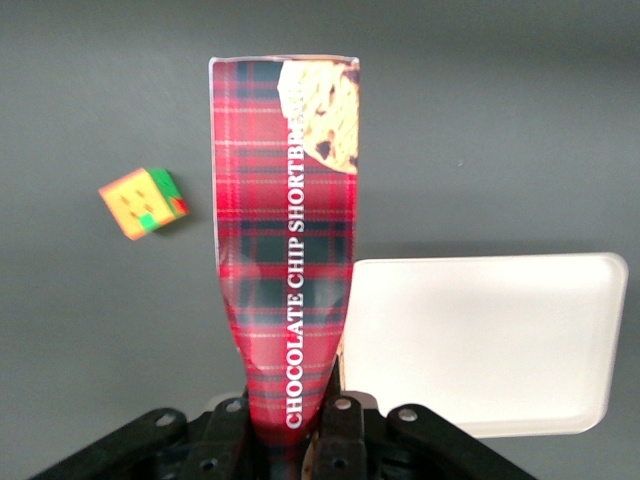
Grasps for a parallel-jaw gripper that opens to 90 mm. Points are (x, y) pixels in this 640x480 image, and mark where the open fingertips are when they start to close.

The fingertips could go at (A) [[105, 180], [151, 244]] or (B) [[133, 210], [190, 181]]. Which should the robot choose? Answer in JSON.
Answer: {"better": "A", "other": "finger_hits_object"}

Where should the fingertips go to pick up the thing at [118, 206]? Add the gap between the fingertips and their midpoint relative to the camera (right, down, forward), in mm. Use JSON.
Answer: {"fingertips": [[140, 237], [143, 163]], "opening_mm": 86, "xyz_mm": [-210, -51, 448]}

